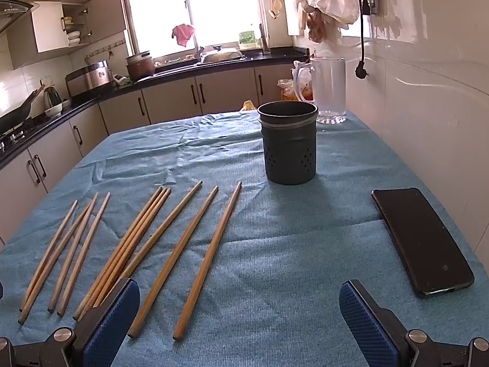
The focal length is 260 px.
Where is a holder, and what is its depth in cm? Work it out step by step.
Position in the image: (289, 147)
Opposite edges: (262, 143), (316, 143)
Size in the image = 316 - 262 = 54 px
Physical size ≈ 7.1 cm
Distance from the camera = focal length * physical size / size in the image = 260 * 7.1 / 54 = 34.2 cm
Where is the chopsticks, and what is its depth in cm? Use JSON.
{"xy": [143, 249], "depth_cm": 27.3}
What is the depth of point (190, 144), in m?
0.517
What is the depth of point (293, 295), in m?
0.209
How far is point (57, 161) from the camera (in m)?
1.130
